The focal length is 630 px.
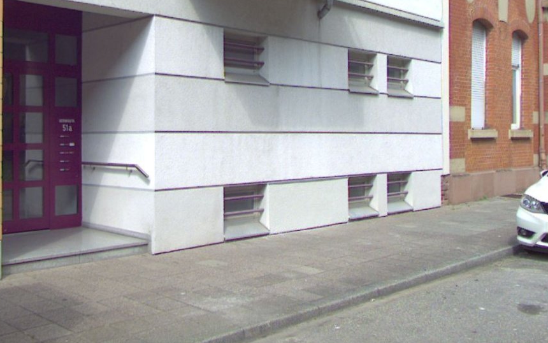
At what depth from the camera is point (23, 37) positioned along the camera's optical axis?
9.43m

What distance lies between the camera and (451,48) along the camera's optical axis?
13488 mm

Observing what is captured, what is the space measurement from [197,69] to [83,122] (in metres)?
1.82

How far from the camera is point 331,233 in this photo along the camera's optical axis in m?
9.53

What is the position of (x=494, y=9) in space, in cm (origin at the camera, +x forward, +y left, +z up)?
(1501, -484, 351)

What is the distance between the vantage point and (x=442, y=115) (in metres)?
13.3

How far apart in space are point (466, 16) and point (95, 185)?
30.0 ft

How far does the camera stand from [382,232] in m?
9.76

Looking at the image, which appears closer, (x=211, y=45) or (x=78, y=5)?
(x=78, y=5)

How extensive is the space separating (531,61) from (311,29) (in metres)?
9.22

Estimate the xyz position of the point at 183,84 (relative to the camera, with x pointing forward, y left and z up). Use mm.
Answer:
(7855, 1136, 1053)

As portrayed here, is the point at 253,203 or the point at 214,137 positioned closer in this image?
the point at 214,137

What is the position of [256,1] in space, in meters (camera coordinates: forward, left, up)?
(8.83, 0.25, 2.29)

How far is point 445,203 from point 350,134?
3.63 m

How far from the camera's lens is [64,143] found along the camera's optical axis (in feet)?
27.2

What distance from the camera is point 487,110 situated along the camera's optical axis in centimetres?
1544

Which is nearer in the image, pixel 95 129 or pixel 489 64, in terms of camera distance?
pixel 95 129

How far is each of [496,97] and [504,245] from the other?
7.04 m

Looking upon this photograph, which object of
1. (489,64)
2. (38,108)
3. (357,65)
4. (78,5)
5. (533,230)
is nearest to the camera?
(78,5)

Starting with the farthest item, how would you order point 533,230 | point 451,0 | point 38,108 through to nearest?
point 451,0
point 533,230
point 38,108

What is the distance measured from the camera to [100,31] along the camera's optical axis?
320 inches

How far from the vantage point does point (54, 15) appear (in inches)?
316

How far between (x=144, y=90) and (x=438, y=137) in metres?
7.33
